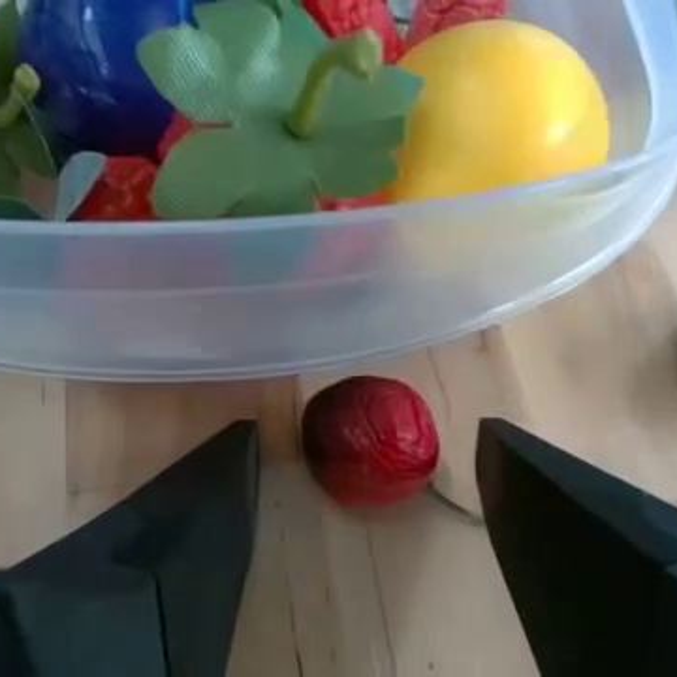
If the small dark red fruit at (x=371, y=439) were pushed toward the left edge of the photo, would it get horizontally farther from the yellow fruit at (x=499, y=108)?

yes

If this photo were flipped left-to-right, on which side would the yellow fruit at (x=499, y=108) appear, right or left?

left

